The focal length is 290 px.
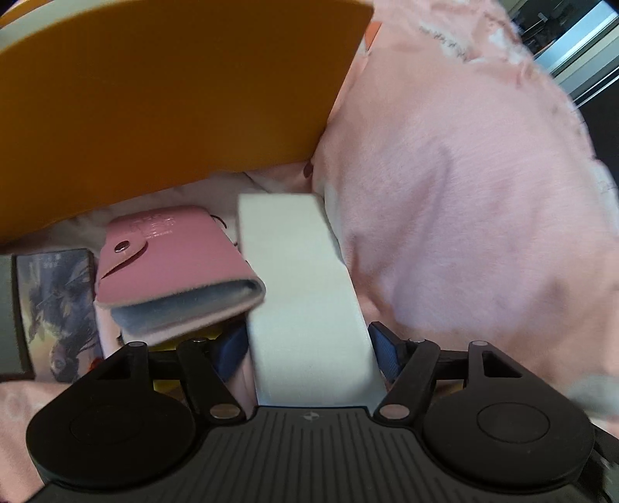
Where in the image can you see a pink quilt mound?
[464, 232]

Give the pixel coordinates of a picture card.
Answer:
(58,309)

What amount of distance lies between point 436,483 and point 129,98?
0.160 metres

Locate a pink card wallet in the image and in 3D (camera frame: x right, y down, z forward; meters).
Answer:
(174, 263), at (-0.060, 0.002, 0.118)

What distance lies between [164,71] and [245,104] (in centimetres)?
4.8

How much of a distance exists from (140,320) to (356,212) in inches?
4.55

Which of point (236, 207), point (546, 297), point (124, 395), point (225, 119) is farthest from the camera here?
point (236, 207)

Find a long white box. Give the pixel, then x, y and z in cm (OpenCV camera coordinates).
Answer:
(301,278), at (-0.4, 1.0, 14.0)

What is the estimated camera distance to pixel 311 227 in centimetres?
15.9

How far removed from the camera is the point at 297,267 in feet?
0.469

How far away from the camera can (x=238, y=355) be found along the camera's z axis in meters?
0.110

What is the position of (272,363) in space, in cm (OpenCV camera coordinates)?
(-1.6, 4.3, 11.3)

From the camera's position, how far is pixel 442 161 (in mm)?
123

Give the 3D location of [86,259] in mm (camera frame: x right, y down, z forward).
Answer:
(-136, 1, 136)

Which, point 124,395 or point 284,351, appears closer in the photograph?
point 124,395

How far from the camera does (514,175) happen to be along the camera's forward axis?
0.110 m

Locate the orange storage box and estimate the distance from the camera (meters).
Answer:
[154, 96], 0.098 meters

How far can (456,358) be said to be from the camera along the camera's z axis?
3.28 inches

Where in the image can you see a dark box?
(7, 309)

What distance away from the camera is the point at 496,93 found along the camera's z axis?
121mm

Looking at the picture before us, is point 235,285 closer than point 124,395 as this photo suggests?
No

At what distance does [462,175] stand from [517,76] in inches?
19.86

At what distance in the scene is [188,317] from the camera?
0.362ft
